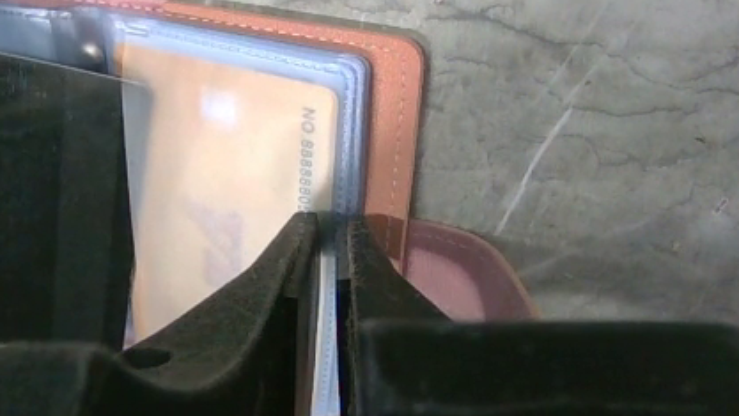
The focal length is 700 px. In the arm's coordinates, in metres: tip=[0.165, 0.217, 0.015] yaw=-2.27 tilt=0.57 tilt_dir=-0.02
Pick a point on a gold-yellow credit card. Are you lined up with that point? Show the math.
Gold-yellow credit card: pixel (231, 149)
Spot straight below the gripper: (357, 203)
Offset right in the picture ~ -0.026 m
Offset up in the picture ~ 0.012 m
Picture right, in the arm's axes = (cos(yaw), sin(yaw)) = (cos(-2.27), sin(-2.27)) = (-0.644, -0.765)
Picture up, in the arm's axes = (-sin(yaw), cos(yaw)) = (0.765, -0.644)
Move = offset right * picture right + offset up * picture up = -0.026 * (-0.644, -0.765) + 0.012 * (0.765, -0.644) = (0.026, 0.012) m
New position = tip + move = (0.165, 0.217) + (0.026, 0.012) = (0.191, 0.229) m
Length of the move = sqrt(0.026**2 + 0.012**2) = 0.029 m
Lined up (within 0.02 m)? 0.029 >= 0.02, so no
